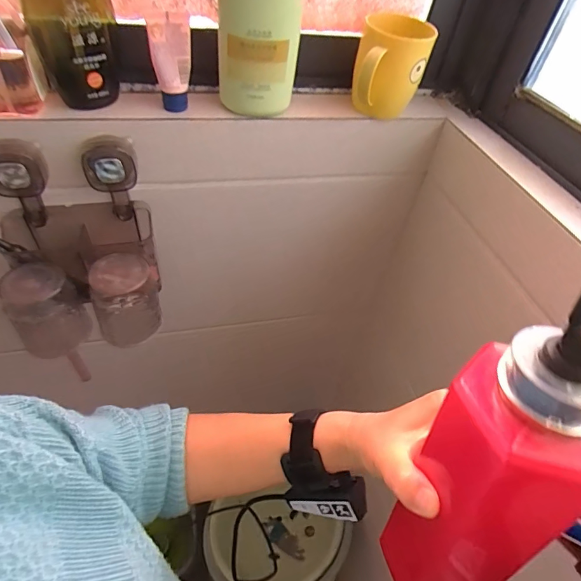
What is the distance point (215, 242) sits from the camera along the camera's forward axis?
623 millimetres

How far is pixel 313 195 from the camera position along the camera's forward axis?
1.941 ft

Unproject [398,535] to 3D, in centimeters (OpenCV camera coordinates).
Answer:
(7.7, 17.5, 29.0)

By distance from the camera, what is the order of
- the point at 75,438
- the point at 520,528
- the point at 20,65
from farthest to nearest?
1. the point at 20,65
2. the point at 75,438
3. the point at 520,528

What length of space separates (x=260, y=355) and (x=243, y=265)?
7.95 inches

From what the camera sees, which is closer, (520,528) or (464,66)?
(520,528)

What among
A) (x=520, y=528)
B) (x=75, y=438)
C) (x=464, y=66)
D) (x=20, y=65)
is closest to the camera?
(x=520, y=528)

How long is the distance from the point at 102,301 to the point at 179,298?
0.244 metres

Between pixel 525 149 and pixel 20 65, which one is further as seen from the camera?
pixel 525 149

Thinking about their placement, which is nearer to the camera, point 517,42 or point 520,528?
point 520,528

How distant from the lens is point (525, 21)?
48.3 centimetres

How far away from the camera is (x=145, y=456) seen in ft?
1.138

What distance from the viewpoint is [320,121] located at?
0.504 metres

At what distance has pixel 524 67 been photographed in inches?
18.80

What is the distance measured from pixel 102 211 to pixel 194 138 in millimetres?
149

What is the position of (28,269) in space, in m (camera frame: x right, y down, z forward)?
(-0.288, -0.023, 0.445)

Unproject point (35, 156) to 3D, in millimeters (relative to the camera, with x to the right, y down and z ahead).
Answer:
(-276, -145, 439)

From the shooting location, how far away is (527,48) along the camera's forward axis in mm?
485

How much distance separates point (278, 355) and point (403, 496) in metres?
0.569

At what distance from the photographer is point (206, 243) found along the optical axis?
2.036 feet

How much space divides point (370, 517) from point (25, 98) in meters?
1.295

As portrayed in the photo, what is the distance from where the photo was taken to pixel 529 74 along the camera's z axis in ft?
1.576

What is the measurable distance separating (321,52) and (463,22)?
0.610 feet
